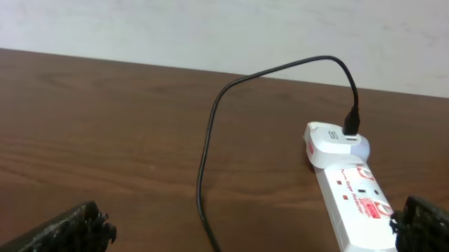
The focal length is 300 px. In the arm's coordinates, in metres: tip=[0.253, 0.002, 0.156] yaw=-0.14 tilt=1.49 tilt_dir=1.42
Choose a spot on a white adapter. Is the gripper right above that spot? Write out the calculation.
White adapter: pixel (335, 142)
Where the gripper would land: below the image
Error right in the image ~ 0.113 m
Error up in the image ~ 0.221 m
Image right, in the arm's axes = (cos(yaw), sin(yaw)) = (cos(-0.14), sin(-0.14)) = (0.990, -0.140)
Image up, in the arm's axes = (-sin(yaw), cos(yaw)) = (0.140, 0.990)
Move = error right * image right + error up * image up = 0.113 * (0.990, -0.140) + 0.221 * (0.140, 0.990) = (0.143, 0.203) m
Target = tip + move = (0.253, 0.002) + (0.143, 0.203) = (0.396, 0.205) m
Length of the move = sqrt(0.143**2 + 0.203**2) = 0.248 m
Lined up (within 0.02 m)? 0.248 >= 0.02, so no
